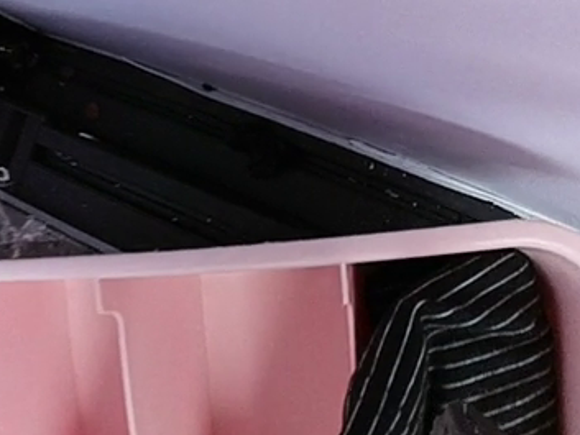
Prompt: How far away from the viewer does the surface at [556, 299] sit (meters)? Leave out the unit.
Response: 0.134

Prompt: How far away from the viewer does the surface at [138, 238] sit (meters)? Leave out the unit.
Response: 0.235

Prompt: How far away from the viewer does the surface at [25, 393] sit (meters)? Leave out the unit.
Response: 0.181

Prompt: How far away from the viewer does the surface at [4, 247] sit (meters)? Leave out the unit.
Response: 0.222

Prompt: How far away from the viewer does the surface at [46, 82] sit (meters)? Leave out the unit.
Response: 0.265

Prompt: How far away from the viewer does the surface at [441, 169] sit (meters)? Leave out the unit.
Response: 0.224

